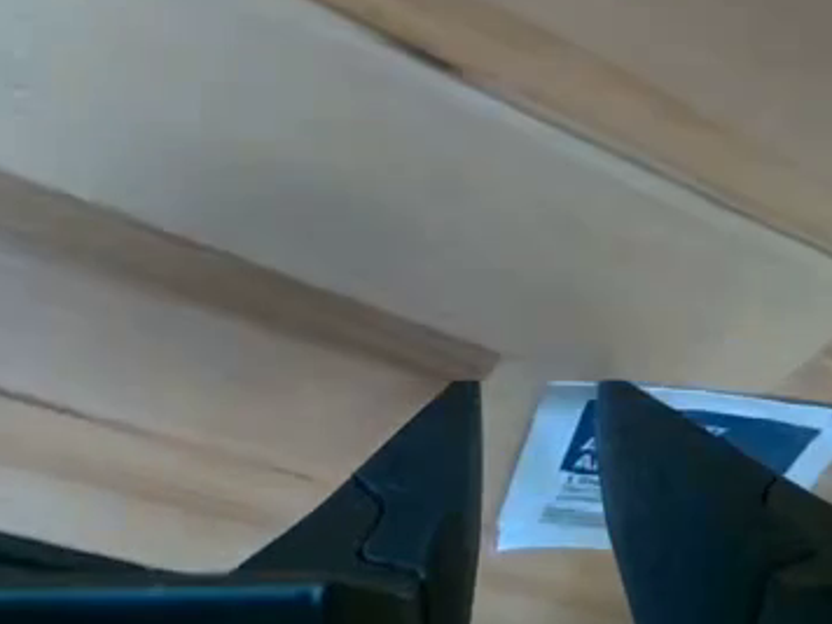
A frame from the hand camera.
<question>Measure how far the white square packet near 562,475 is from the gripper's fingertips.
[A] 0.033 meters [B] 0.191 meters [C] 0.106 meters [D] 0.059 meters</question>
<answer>A</answer>
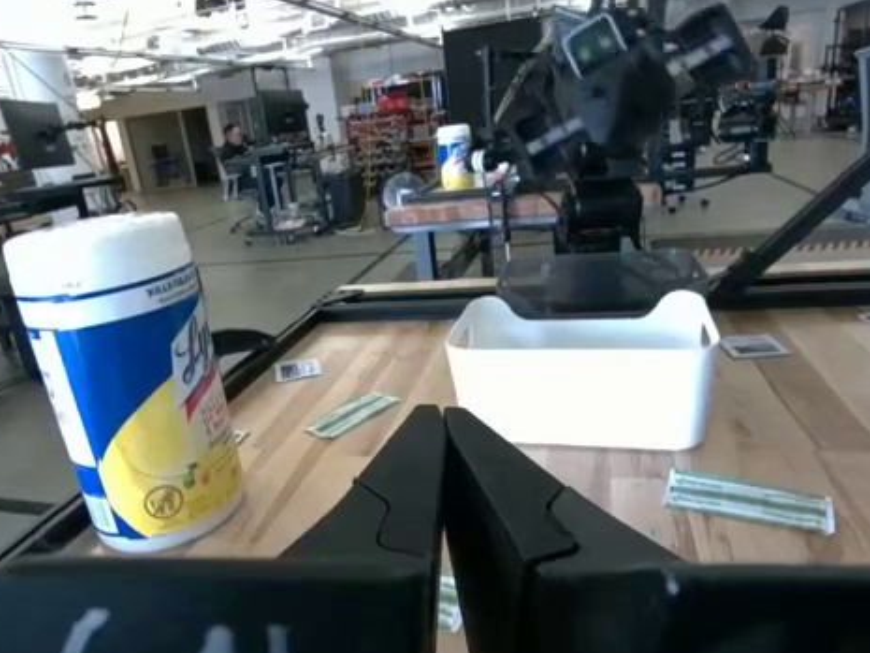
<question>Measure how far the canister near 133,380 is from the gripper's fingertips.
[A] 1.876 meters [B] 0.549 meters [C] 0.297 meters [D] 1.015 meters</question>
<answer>C</answer>
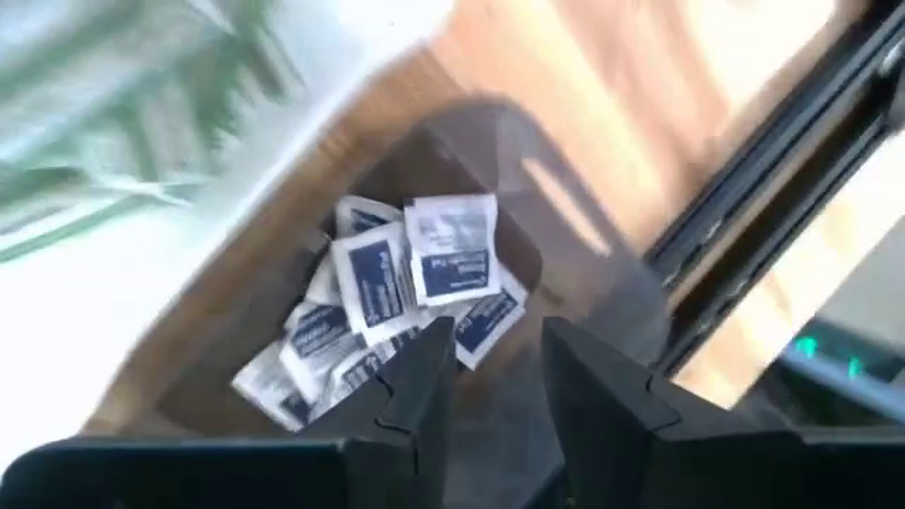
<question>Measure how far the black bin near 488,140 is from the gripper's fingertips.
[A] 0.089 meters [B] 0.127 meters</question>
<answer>B</answer>
